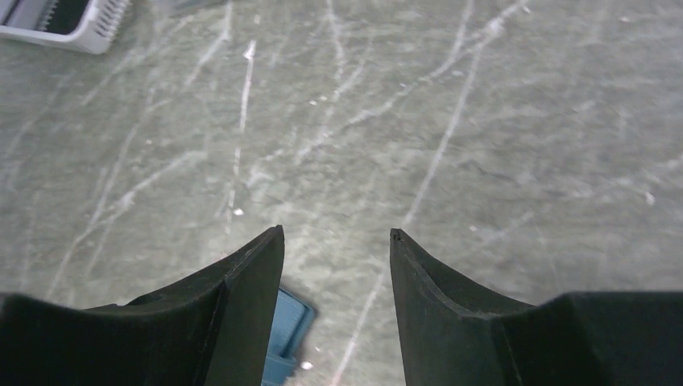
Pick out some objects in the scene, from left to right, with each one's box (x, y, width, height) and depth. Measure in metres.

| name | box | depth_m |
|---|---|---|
| white plastic basket | [0, 0, 130, 55] | 0.364 |
| blue plastic box | [262, 289, 53, 97] | 0.272 |

